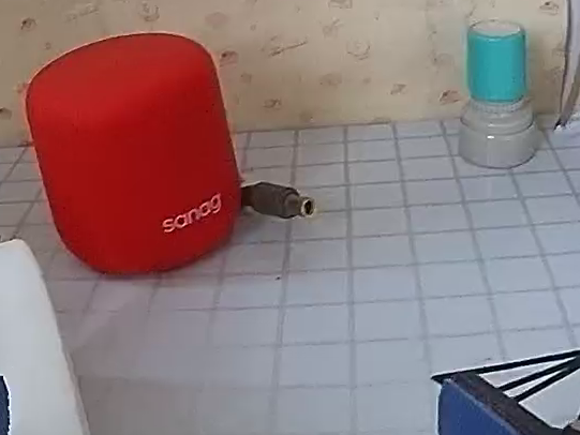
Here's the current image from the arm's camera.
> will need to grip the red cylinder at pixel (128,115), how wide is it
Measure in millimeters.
73 mm
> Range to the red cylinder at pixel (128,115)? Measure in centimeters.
27.7 cm
